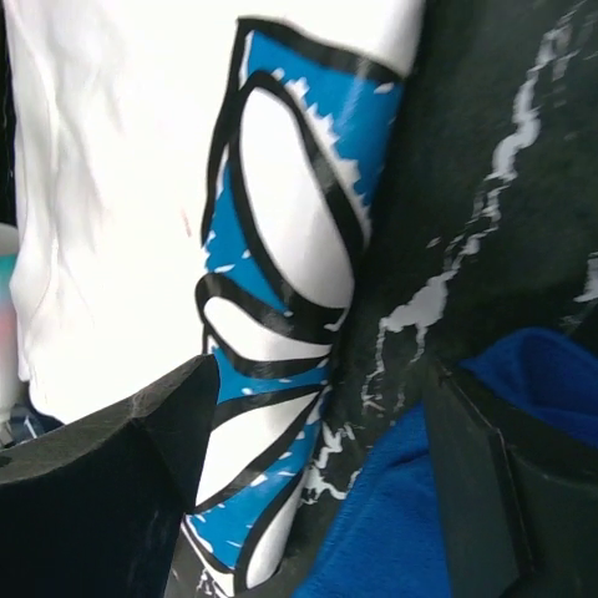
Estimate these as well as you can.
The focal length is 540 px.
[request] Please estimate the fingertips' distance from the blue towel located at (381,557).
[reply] approximately 8.3 cm
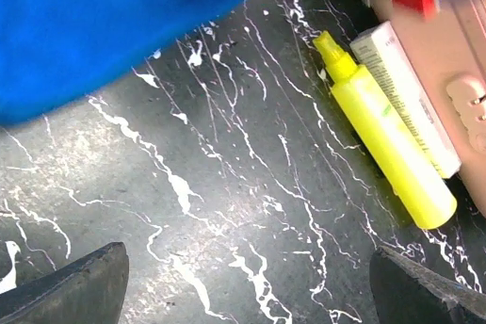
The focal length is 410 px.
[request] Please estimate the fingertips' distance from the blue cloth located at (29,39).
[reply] approximately 19.9 cm
